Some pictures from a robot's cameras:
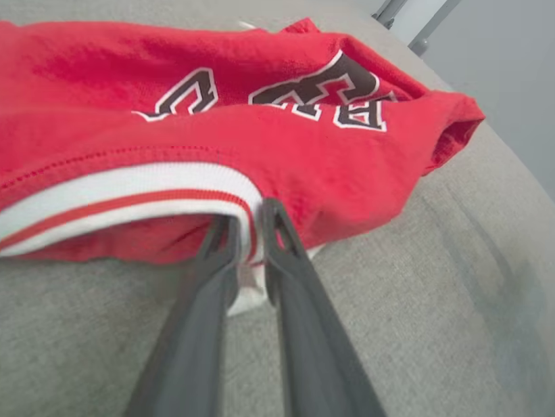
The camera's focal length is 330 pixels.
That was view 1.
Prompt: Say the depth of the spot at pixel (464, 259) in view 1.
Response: Maybe 9.8 in.

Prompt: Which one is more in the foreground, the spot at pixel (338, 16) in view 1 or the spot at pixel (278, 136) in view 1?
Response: Should be the spot at pixel (278, 136) in view 1.

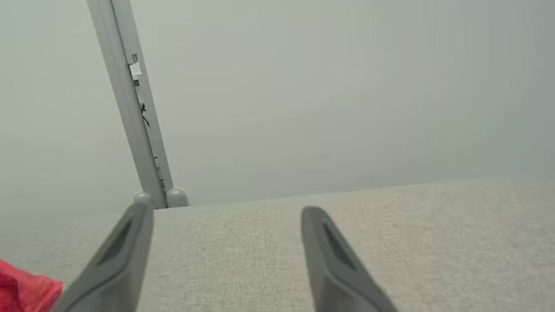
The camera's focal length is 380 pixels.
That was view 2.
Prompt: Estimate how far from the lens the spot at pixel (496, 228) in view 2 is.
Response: The camera is 13.2 in from the spot at pixel (496, 228) in view 2.

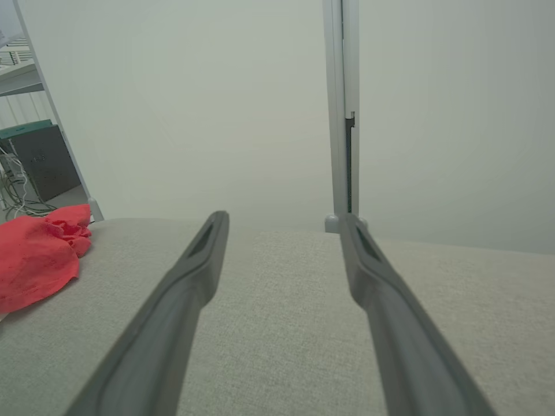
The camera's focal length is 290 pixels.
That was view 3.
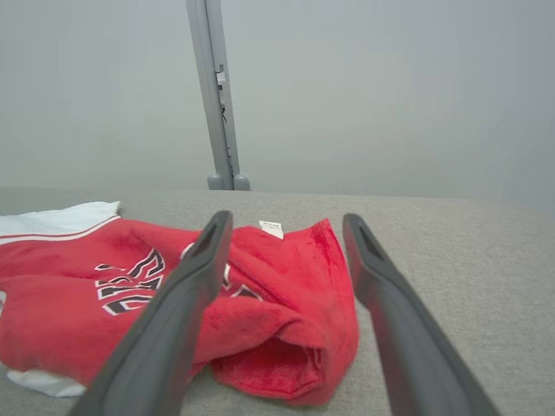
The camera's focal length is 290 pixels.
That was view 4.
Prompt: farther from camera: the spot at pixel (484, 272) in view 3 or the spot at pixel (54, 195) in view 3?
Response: The spot at pixel (54, 195) in view 3 is deeper.

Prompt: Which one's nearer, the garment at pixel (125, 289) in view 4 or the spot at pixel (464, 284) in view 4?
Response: The garment at pixel (125, 289) in view 4 is closest.

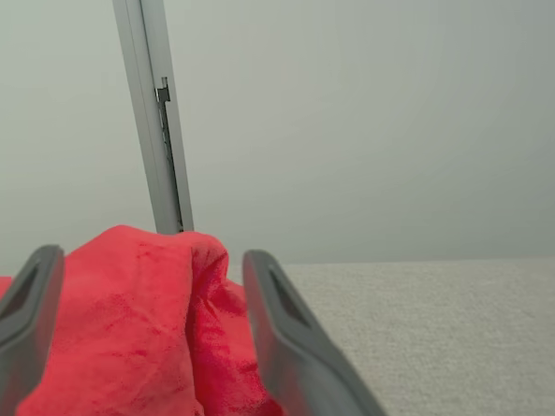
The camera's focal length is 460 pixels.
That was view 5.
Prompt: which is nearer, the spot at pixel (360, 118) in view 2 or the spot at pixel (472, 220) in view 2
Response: Going with the spot at pixel (472, 220) in view 2.

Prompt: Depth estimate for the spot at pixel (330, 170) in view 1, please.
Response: Approximately 5.7 in.

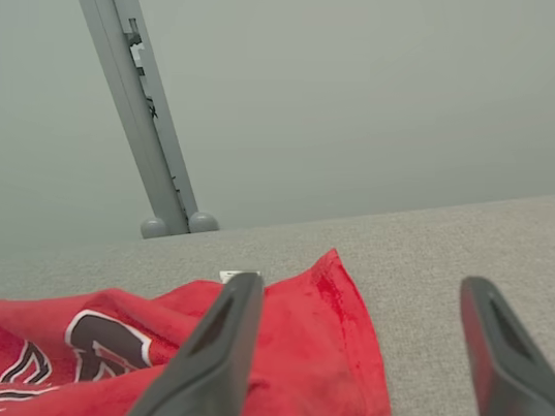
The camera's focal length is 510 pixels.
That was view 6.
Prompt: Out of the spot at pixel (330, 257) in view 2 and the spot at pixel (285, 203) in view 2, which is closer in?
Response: The spot at pixel (330, 257) in view 2 is closest.

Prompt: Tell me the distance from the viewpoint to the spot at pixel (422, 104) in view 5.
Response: Estimated at 25.6 in.

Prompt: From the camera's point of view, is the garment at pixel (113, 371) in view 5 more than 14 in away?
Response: no

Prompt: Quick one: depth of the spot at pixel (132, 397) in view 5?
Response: Close to 6.4 in.

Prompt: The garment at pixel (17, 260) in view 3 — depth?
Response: Approximately 13.6 in.

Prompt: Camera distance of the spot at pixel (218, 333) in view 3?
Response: I'd estimate 10.7 in.

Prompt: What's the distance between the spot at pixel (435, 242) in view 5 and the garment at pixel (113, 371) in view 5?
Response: My estimate is 24.9 in.

